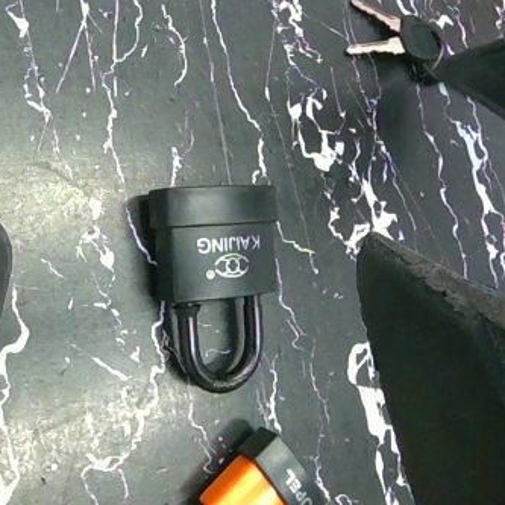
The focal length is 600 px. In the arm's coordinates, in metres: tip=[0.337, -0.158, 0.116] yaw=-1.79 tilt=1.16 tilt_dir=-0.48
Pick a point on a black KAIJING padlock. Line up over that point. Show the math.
Black KAIJING padlock: at (216, 229)
Going straight down, the gripper lands at: (49, 265)
Error right in the picture ≈ 0.061 m
Error up in the picture ≈ 0.016 m
Picture right, in the arm's axes = (cos(yaw), sin(yaw)) = (cos(-1.79), sin(-1.79)) = (-0.217, -0.976)
Picture up, in the arm's axes = (-sin(yaw), cos(yaw)) = (0.976, -0.217)
Move = error right × picture right + error up × picture up = 0.061 × (-0.217, -0.976) + 0.016 × (0.976, -0.217) = (0.002, -0.063) m
Goal = tip + move = (0.337, -0.158) + (0.002, -0.063) = (0.339, -0.221) m
Distance to move = √(0.002² + (-0.063)²) = 0.063 m
Lined up to begin with (within 0.02 m)? 0.063 ≥ 0.02, so no
